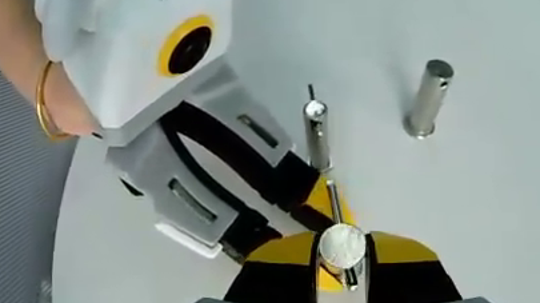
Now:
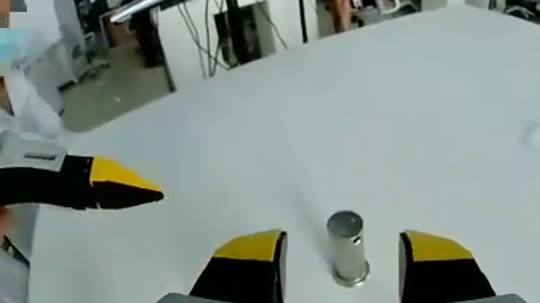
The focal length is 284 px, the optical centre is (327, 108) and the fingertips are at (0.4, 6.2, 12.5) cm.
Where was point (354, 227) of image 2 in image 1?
[445, 72]
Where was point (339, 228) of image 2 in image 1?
[435, 68]
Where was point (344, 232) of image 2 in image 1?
[438, 72]
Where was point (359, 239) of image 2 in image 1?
[445, 85]
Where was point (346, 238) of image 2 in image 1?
[436, 78]
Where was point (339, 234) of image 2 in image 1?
[433, 72]
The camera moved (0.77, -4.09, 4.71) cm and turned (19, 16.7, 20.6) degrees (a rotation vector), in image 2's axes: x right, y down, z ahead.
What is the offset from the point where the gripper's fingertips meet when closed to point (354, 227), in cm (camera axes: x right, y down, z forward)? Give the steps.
In image 1: (445, 72)
Lens distortion: too large to triangulate
Estimated depth ≈ 13.7 cm
Right of the camera ≈ 1.4 cm
Down from the camera ≈ 6.2 cm
Offset = (right, down, depth) - fingertips = (1.4, 6.2, 13.7) - (0.4, 6.2, 12.5) = (1.0, 0.0, 1.2) cm
Would the fingertips close on that exact spot? maybe
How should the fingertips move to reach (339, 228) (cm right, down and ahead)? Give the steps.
In image 1: (435, 68)
Lens distortion: too large to triangulate
Estimated depth ≈ 13.8 cm
Right of the camera ≈ 0.6 cm
Down from the camera ≈ 6.3 cm
Offset = (right, down, depth) - fingertips = (0.6, 6.3, 13.8) - (0.4, 6.2, 12.5) = (0.2, 0.1, 1.3) cm
Would the fingertips close on that exact spot? maybe
